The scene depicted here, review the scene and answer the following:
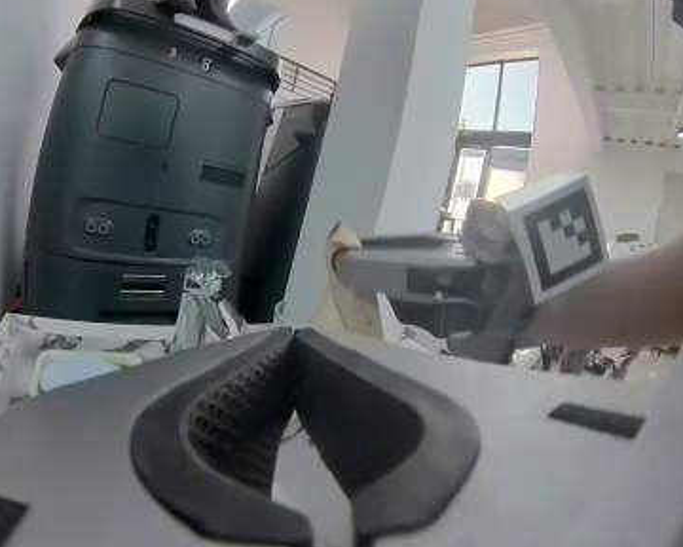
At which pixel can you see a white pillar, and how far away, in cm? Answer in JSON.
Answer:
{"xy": [420, 73], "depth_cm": 45.5}

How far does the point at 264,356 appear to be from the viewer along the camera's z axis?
0.312ft

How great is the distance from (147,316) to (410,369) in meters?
0.718

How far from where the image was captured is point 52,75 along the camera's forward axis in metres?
0.443

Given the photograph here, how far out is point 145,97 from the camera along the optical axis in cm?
41.5

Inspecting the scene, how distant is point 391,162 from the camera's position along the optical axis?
49.4cm

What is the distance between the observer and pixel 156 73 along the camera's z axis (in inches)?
15.99

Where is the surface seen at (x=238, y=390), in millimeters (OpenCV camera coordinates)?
(-29, 36, 84)

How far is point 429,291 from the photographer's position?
0.208 meters

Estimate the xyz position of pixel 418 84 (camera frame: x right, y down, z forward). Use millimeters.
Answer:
(161, -347, 464)

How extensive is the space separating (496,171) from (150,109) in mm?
5865

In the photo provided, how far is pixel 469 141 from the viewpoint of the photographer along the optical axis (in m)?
5.300

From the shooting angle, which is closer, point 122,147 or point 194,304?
point 194,304

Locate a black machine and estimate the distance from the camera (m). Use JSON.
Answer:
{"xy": [152, 179], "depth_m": 0.499}

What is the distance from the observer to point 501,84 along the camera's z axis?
4574 mm

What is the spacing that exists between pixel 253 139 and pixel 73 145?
0.422 meters

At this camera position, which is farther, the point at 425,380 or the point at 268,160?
the point at 268,160

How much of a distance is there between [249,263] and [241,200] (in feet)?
1.453

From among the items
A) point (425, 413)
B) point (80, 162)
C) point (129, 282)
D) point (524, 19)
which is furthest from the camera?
point (524, 19)
